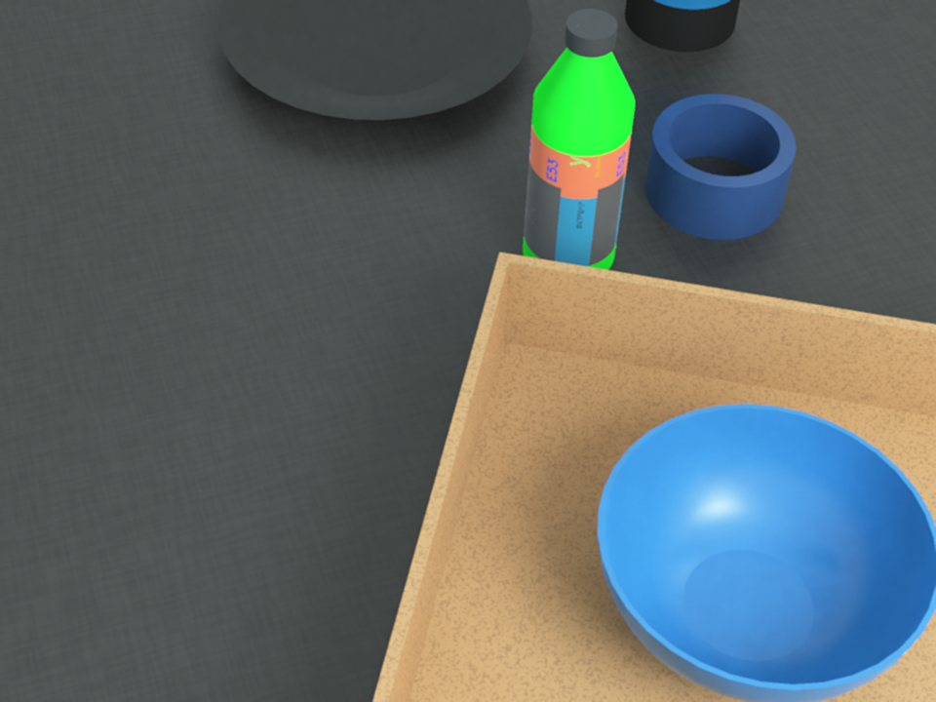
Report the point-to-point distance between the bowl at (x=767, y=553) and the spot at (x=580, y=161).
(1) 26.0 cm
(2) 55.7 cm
(1)

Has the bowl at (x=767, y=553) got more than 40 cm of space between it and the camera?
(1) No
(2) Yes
(2)

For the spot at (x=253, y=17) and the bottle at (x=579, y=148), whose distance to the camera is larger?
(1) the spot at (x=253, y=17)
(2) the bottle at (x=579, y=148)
(1)

